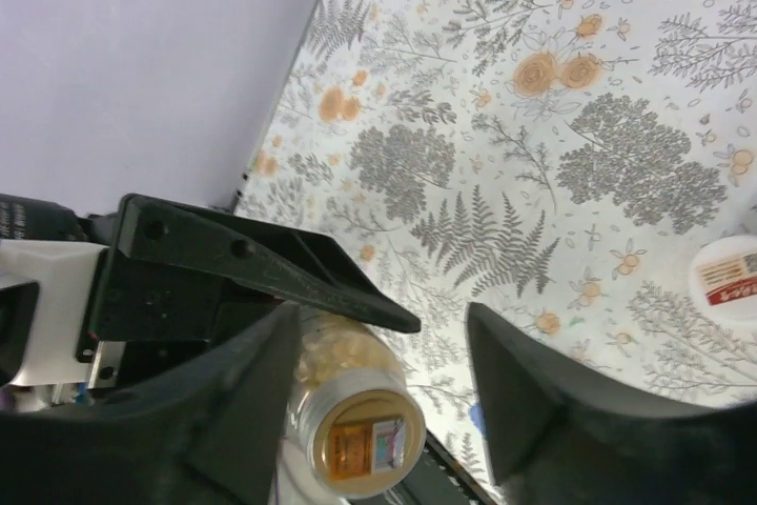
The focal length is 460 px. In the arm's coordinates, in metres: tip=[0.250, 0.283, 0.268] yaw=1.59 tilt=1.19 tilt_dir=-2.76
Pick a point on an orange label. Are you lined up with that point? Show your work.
Orange label: pixel (741, 276)
Spot straight below the gripper: (617, 325)
Error right in the image ≈ 0.085 m
Error up in the image ≈ 0.019 m
Image right, in the arm's axes = (cos(yaw), sin(yaw)) = (cos(1.59), sin(1.59)) = (-0.019, 1.000)
Image up, in the arm's axes = (-sin(yaw), cos(yaw)) = (-1.000, -0.019)
Move = error right × image right + error up × image up = 0.085 × (-0.019, 1.000) + 0.019 × (-1.000, -0.019) = (-0.021, 0.085) m
Goal = tip + move = (0.250, 0.283) + (-0.021, 0.085) = (0.229, 0.368) m
Distance to move = √((-0.021)² + 0.085²) = 0.088 m
Lined up (within 0.02 m)? 0.088 ≥ 0.02, so no
